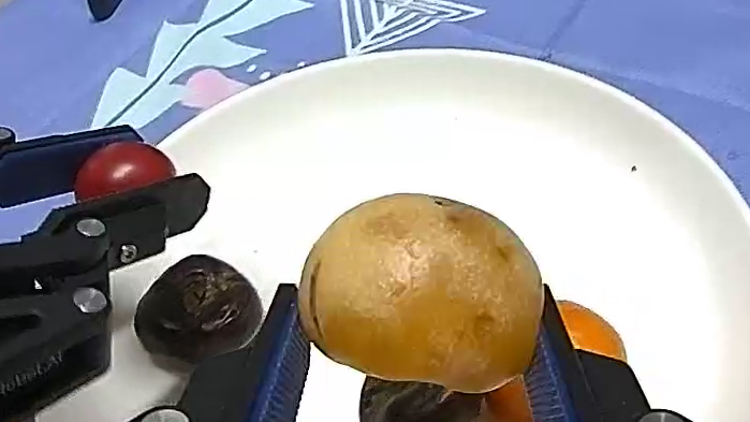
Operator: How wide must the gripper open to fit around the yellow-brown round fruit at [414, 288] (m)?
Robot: 0.038
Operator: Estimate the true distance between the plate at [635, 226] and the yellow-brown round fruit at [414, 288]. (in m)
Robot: 0.167
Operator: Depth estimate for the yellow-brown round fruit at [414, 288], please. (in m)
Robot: 0.096
